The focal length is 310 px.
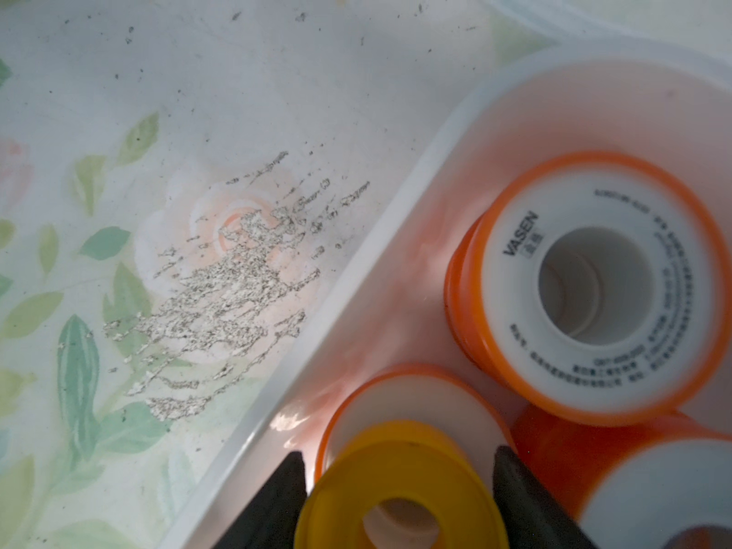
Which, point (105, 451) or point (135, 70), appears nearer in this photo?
point (105, 451)

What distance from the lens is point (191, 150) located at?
17.2cm

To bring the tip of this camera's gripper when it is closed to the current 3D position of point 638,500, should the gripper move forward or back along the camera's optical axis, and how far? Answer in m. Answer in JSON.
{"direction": "back", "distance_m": 0.023}

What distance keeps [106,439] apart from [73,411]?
0.075 ft

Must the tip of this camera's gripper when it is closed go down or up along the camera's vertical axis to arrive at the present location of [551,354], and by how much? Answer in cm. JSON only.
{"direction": "up", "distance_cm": 3.4}

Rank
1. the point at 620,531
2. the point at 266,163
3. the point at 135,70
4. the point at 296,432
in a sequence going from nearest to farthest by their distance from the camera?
1. the point at 620,531
2. the point at 296,432
3. the point at 266,163
4. the point at 135,70

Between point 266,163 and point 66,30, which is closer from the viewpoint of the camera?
point 266,163

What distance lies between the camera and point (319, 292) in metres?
0.149

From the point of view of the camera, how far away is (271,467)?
5.54 inches

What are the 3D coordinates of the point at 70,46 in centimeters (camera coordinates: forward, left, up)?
(19.5, 16.8, 12.1)

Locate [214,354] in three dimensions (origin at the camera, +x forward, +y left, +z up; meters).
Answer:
(0.154, 0.072, -0.036)

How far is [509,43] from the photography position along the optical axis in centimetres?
15.0

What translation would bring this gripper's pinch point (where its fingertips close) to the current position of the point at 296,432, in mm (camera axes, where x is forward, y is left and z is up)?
(47, 39, -13)

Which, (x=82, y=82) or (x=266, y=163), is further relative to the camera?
(x=82, y=82)

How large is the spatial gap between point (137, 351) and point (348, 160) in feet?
0.448

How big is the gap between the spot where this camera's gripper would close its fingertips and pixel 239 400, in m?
0.087

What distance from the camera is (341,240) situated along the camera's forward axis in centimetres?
15.1

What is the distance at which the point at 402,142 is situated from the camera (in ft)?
0.502

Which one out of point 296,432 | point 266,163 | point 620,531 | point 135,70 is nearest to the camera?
point 620,531

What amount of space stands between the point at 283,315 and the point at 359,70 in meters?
0.123

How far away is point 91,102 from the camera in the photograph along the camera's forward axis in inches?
7.36

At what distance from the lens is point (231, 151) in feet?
0.552

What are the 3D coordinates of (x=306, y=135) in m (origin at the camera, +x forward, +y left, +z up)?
(0.162, 0.029, 0.066)

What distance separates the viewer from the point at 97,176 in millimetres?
179

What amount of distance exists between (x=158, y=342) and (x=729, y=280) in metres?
0.219

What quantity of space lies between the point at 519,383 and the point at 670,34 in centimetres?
17.7
